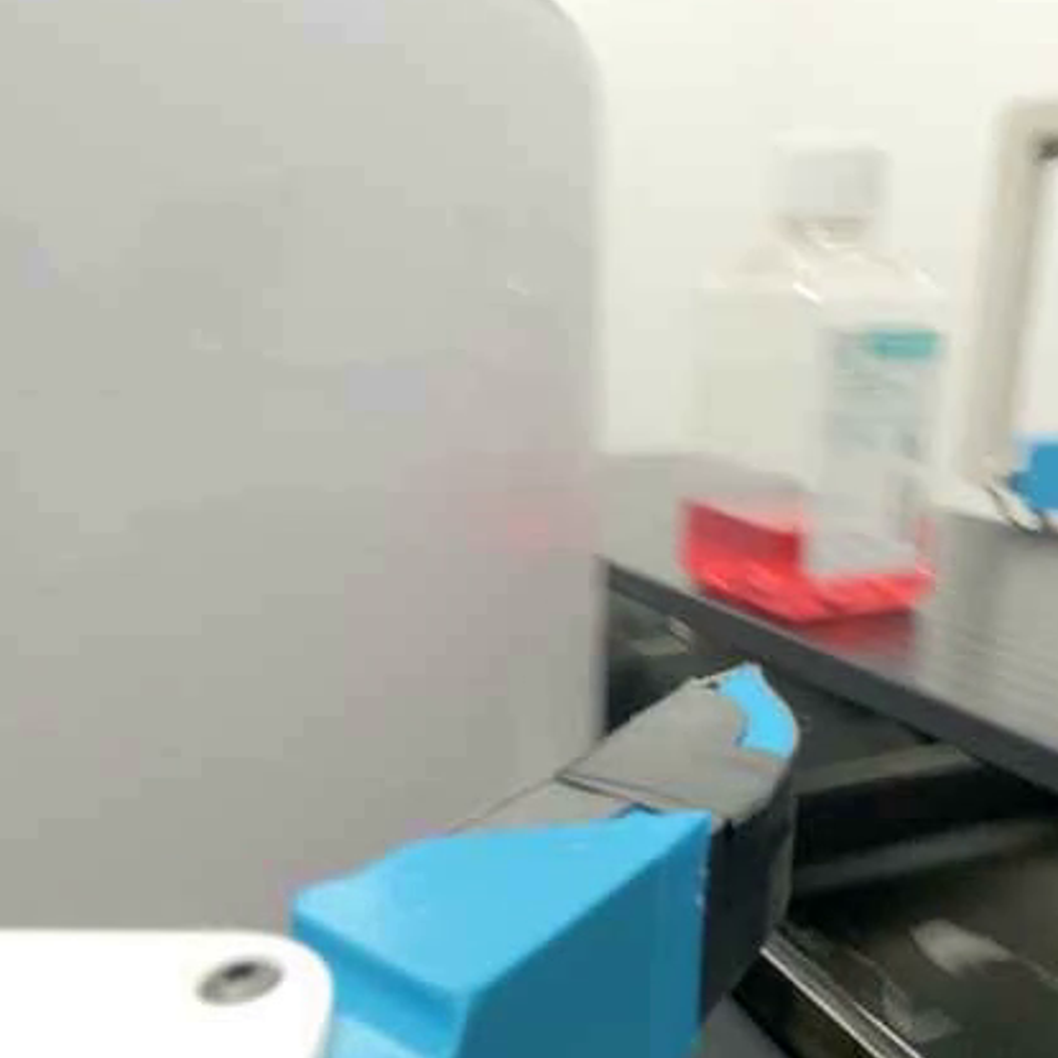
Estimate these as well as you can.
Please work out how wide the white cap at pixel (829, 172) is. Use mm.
To fit around the white cap at pixel (829, 172), the fingers should spread 37 millimeters.
